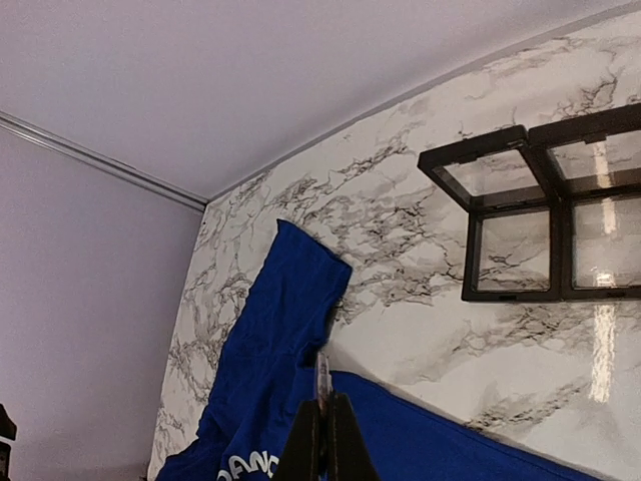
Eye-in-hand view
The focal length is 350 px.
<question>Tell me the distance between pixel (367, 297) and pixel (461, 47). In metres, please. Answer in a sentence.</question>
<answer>A string stretched from pixel (367, 297) to pixel (461, 47) would measure 0.269 m.</answer>
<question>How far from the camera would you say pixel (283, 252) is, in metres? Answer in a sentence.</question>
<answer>The scene depth at pixel (283, 252) is 0.436 m.</answer>
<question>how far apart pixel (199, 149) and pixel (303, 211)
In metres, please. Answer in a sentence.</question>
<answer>Pixel (199, 149) and pixel (303, 211) sit about 0.308 m from each other.</answer>
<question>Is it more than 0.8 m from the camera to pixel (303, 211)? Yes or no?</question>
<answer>No</answer>
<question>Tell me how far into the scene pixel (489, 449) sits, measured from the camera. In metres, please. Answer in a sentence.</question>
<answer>Relative to the camera, pixel (489, 449) sits at a depth of 0.167 m.</answer>
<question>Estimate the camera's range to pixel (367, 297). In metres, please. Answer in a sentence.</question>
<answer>From where the picture was taken, pixel (367, 297) is about 0.304 m away.</answer>
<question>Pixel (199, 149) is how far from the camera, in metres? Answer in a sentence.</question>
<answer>In camera coordinates, pixel (199, 149) has a depth of 0.623 m.</answer>
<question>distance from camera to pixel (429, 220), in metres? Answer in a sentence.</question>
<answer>Pixel (429, 220) lies at roughly 0.278 m from the camera.</answer>
